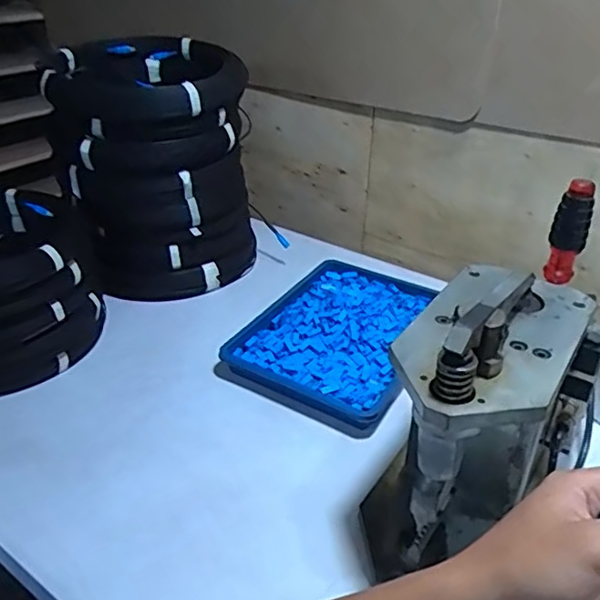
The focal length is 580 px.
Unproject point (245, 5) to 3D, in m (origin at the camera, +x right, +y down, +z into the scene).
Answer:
(-0.078, -0.425, 0.845)

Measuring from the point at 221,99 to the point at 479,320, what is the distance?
540mm

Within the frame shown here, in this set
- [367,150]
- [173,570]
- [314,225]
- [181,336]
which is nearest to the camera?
[173,570]

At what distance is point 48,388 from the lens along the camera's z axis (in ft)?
2.494

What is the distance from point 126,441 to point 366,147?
0.691m

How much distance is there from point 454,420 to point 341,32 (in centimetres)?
80.6

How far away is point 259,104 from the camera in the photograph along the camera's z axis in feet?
3.717

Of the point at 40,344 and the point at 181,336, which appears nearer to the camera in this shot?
the point at 40,344

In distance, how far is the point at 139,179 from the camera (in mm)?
843

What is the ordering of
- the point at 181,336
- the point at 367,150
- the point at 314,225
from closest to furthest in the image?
the point at 181,336 < the point at 367,150 < the point at 314,225

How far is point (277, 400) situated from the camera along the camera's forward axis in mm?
758

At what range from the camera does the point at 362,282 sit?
957mm

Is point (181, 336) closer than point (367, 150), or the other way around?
point (181, 336)

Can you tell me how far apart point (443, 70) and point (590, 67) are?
0.879 ft

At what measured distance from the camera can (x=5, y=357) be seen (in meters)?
0.703

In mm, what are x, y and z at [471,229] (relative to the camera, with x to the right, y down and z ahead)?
(315, -130, 1073)

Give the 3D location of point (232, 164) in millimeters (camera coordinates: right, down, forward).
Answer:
(-104, -210, 908)

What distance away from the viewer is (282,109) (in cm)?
117.2

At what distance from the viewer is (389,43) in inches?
39.54

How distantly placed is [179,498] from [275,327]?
11.63 inches

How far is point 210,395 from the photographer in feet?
2.585

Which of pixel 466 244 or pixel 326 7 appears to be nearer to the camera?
pixel 326 7

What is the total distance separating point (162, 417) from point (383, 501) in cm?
30.1
